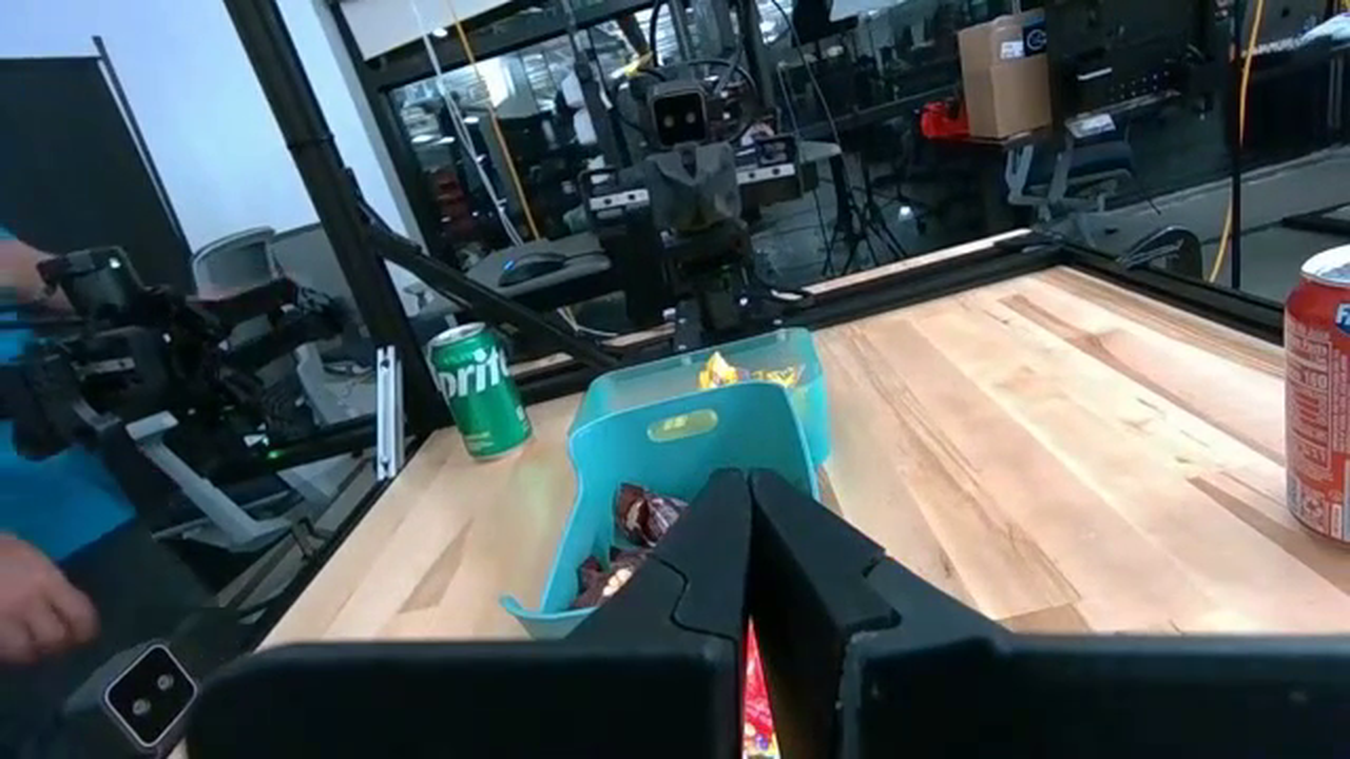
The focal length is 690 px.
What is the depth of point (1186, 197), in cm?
328.5
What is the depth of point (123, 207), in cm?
204.9
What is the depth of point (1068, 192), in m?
3.271
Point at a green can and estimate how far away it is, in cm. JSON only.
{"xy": [475, 382], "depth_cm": 62.4}
